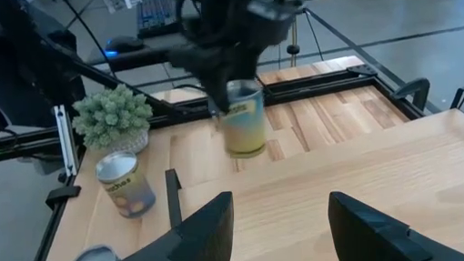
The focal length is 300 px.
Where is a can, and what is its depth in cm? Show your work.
Pixel: (118, 174)
Edges: (108, 154), (145, 212)
Size in the image = √((145 - 108)² + (212 - 154)²) = 69 px
Physical size ≈ 11.7 cm
Distance from the camera = focal length × physical size / size in the image = 300 × 11.7 / 69 = 50.9 cm
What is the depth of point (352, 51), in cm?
305.8
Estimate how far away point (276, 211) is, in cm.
31.5
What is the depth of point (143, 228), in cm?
49.9
